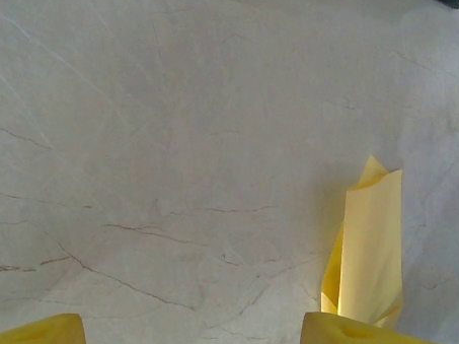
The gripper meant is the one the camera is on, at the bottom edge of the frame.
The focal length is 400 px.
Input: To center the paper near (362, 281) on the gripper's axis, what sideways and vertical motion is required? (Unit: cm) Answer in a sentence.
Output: The sideways and vertical offset from the gripper's axis to the paper near (362, 281) is 10.3 centimetres to the right and 8.4 centimetres down.
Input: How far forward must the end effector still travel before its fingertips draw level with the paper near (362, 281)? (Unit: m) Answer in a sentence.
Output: Only counting the approach direction, the paper near (362, 281) is forward of the fingertip plane by 0.119 metres.
